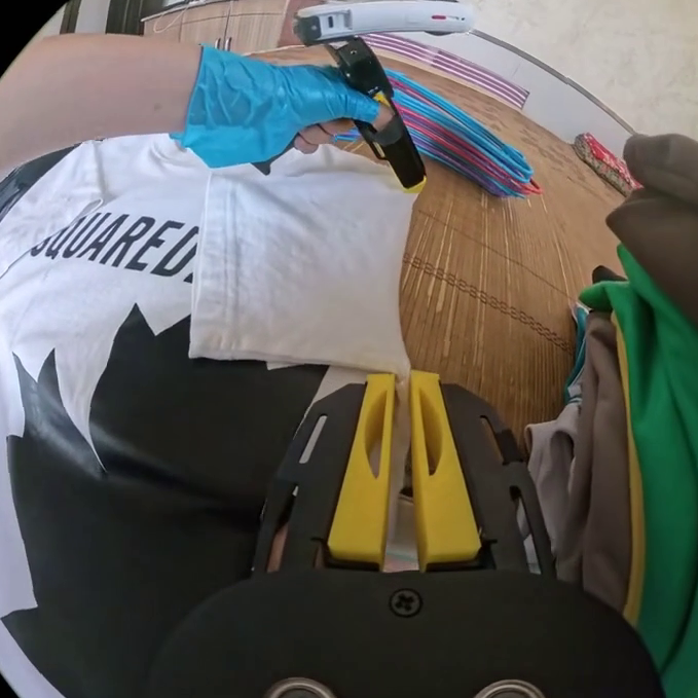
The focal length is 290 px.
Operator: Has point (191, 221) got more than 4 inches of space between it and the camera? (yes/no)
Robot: Yes
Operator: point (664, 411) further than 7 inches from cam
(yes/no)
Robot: No
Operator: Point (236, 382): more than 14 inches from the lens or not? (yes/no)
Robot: No
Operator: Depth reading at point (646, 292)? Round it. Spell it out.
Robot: Four inches
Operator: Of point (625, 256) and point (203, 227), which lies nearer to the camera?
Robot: Point (625, 256)
